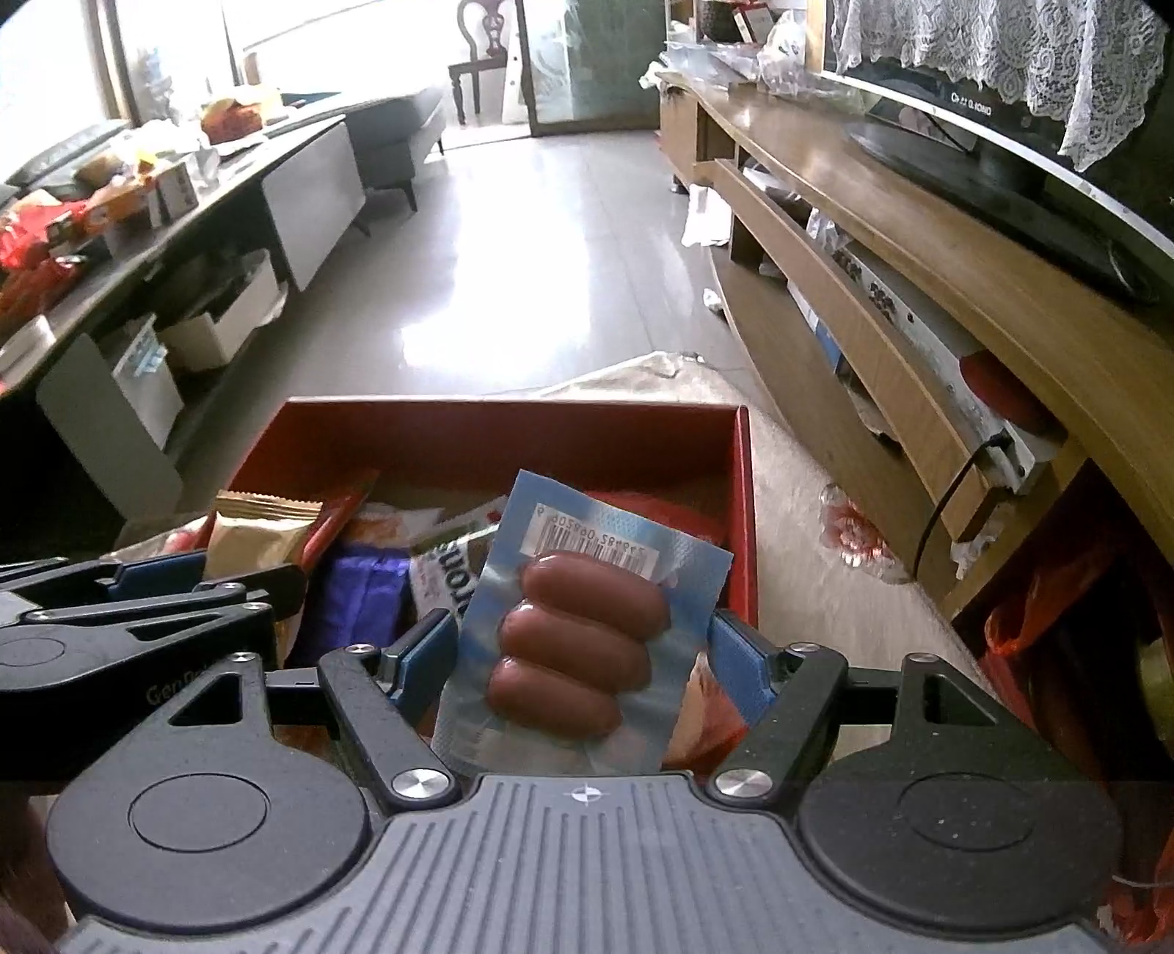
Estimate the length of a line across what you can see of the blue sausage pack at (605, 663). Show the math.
True size ≈ 5.8 cm
Edge pixels: (466, 611), (682, 692)
Size in the image = sqrt((682 - 466)^2 + (692 - 611)^2) = 231 px
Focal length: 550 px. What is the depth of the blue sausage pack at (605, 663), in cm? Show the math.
Depth = focal length * true size / size in the image = 550 * 5.8 / 231 = 13.8 cm
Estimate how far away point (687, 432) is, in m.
0.28
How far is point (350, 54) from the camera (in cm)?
232.0
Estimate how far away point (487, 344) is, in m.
0.96
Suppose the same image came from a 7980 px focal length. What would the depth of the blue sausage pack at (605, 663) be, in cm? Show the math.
Depth = focal length * true size / size in the image = 7980 * 5.8 / 231 = 200.4 cm
